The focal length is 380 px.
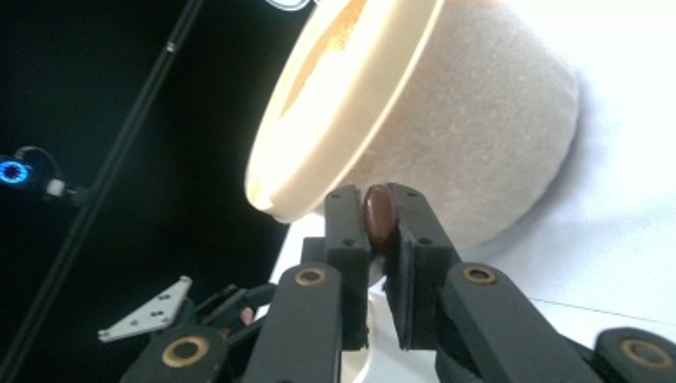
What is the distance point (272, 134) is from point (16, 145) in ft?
3.518

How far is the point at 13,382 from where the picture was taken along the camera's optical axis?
93.8 centimetres

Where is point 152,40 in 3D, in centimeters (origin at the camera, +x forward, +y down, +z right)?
(116.7, -46.6, -57.4)

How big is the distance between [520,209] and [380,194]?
14.7 cm

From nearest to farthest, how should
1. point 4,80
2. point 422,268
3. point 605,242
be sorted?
point 422,268
point 605,242
point 4,80

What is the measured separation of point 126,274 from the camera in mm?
1073

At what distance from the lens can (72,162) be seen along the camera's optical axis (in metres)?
1.041

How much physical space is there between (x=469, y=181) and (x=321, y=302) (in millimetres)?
148

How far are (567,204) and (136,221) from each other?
1144 millimetres

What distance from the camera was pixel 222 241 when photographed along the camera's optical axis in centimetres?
121.2

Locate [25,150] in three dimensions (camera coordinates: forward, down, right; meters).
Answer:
(0.996, -0.109, -0.830)

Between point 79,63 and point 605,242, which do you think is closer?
point 605,242

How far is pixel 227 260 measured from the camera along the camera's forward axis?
121.6 cm

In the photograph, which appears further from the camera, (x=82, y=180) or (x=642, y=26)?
(x=82, y=180)

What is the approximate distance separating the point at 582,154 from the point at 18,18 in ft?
4.440

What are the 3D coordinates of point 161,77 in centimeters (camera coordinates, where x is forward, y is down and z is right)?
(116.7, -35.3, -54.7)

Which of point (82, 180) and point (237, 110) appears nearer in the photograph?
point (82, 180)

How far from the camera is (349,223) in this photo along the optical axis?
8.9 cm

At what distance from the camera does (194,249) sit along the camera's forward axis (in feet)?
3.830

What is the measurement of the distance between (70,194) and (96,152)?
0.440ft

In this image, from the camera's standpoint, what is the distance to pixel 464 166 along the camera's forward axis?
0.187 metres

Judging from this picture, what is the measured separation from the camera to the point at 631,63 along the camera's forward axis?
8.39 inches

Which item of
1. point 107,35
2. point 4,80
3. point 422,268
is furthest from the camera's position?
point 107,35
